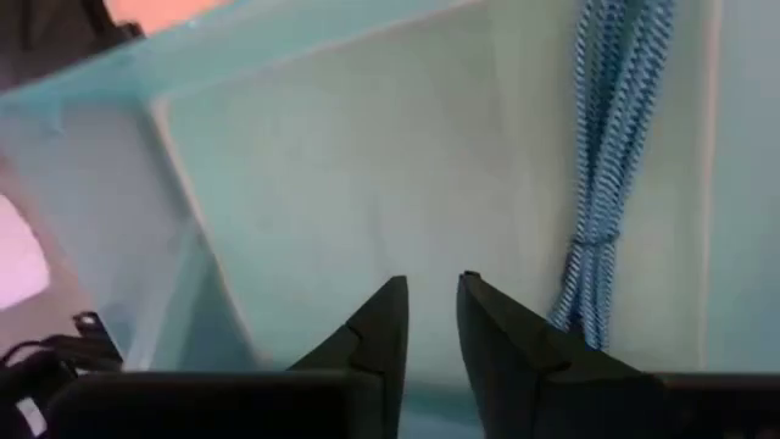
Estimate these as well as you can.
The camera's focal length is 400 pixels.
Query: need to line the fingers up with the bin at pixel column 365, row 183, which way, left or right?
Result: Left
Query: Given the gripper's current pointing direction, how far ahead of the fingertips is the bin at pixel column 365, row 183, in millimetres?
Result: About 81 millimetres
